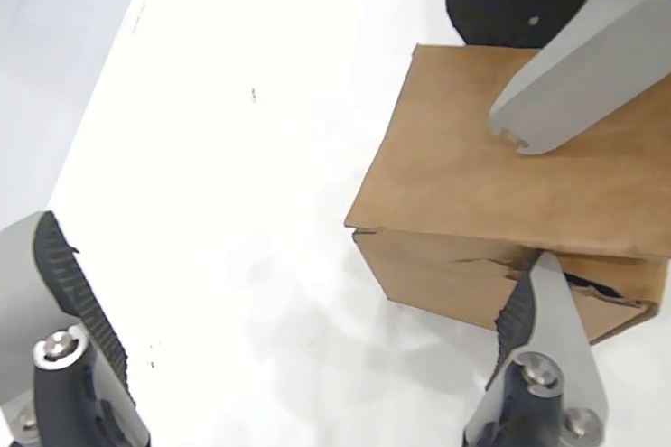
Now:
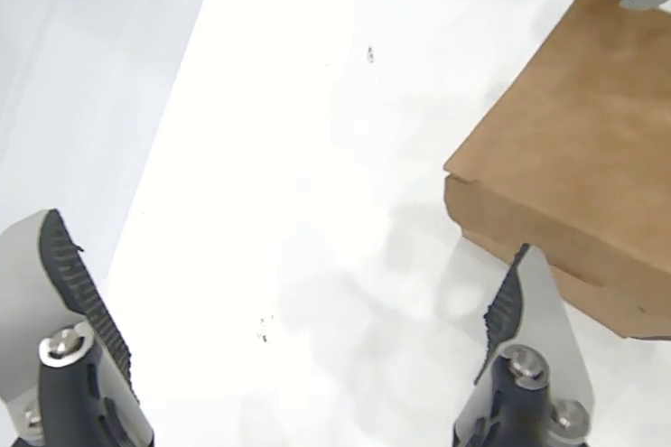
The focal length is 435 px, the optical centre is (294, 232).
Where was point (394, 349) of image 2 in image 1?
[268, 360]
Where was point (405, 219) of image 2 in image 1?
[279, 239]
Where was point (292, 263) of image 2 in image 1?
[180, 285]
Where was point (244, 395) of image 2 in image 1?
hidden
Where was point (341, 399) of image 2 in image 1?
[221, 413]
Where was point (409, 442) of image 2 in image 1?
out of view
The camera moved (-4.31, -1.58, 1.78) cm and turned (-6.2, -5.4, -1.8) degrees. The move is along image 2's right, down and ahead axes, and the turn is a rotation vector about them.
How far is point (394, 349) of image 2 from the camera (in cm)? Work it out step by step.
In image 1: (268, 360)
Lens distortion: small
With the camera's turn undone = (268, 360) rotated by (6.2, 5.4, 1.8) degrees = (306, 310)
Parallax in x = 306 - 394 = -88 px
Pixels from centre = 306 - 294 = 12 px
Depth = (focal length * move right - pixels from centre * move ahead) / parallax = (435 * (-4.31) - 12 * 1.78) / (-88) = (-1874.85 - 21.36) / (-88) = -1896.21 / (-88) = 21.5 cm
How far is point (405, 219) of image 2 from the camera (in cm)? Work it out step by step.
In image 1: (279, 239)
Lens distortion: small
With the camera's turn undone = (279, 239) rotated by (6.2, 5.4, 1.8) degrees = (321, 192)
Parallax in x = 321 - 405 = -84 px
Pixels from centre = 321 - 294 = 27 px
Depth = (focal length * move right - pixels from centre * move ahead) / parallax = (435 * (-4.31) - 27 * 1.78) / (-84) = (-1874.85 - 48.06) / (-84) = -1922.91 / (-84) = 22.9 cm
